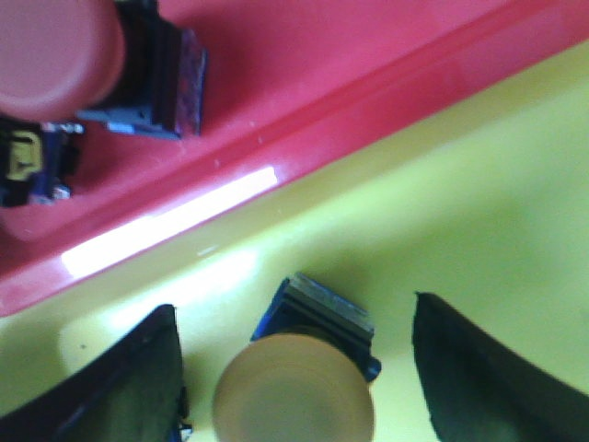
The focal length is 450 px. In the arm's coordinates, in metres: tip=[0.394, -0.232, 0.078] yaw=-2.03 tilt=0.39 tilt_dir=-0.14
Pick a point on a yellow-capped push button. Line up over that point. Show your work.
Yellow-capped push button: pixel (296, 410)
Where the gripper would land: (303, 334)
Error right in the picture ≈ 0.000 m
Error up in the picture ≈ -0.012 m
Picture right, in the arm's axes = (cos(yaw), sin(yaw)) = (cos(-2.03), sin(-2.03)) = (-0.443, -0.896)
Picture up, in the arm's axes = (-sin(yaw), cos(yaw)) = (0.896, -0.443)
Move = error right × picture right + error up × picture up = 0.000 × (-0.443, -0.896) + (-0.012) × (0.896, -0.443) = (-0.011, 0.005) m
Target = tip + move = (0.394, -0.232) + (-0.011, 0.005) = (0.383, -0.227) m
Distance to move = √((-0.011)² + 0.005²) = 0.012 m
Lined up before the move (within 0.02 m)? 0.012 < 0.02, so yes
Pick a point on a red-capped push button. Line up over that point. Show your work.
Red-capped push button: pixel (54, 51)
Where the gripper would land: (303, 334)
Error right in the picture ≈ -0.049 m
Error up in the picture ≈ 0.067 m
Picture right, in the arm's axes = (cos(yaw), sin(yaw)) = (cos(-2.03), sin(-2.03)) = (-0.443, -0.896)
Picture up, in the arm's axes = (-sin(yaw), cos(yaw)) = (0.896, -0.443)
Move = error right × picture right + error up × picture up = -0.049 × (-0.443, -0.896) + 0.067 × (0.896, -0.443) = (0.082, 0.014) m
Target = tip + move = (0.394, -0.232) + (0.082, 0.014) = (0.476, -0.218) m
Distance to move = √(0.082² + 0.014²) = 0.083 m
Lined up before the move (within 0.02 m)? 0.083 ≥ 0.02, so no
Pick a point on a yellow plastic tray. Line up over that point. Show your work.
Yellow plastic tray: pixel (479, 203)
Where the gripper would land: (303, 334)
Error right in the picture ≈ 0.060 m
Error up in the picture ≈ 0.033 m
Picture right, in the arm's axes = (cos(yaw), sin(yaw)) = (cos(-2.03), sin(-2.03)) = (-0.443, -0.896)
Picture up, in the arm's axes = (-sin(yaw), cos(yaw)) = (0.896, -0.443)
Move = error right × picture right + error up × picture up = 0.060 × (-0.443, -0.896) + 0.033 × (0.896, -0.443) = (0.003, -0.068) m
Target = tip + move = (0.394, -0.232) + (0.003, -0.068) = (0.397, -0.300) m
Distance to move = √(0.003² + (-0.068)²) = 0.068 m
Lined up before the move (within 0.02 m)? 0.068 ≥ 0.02, so no
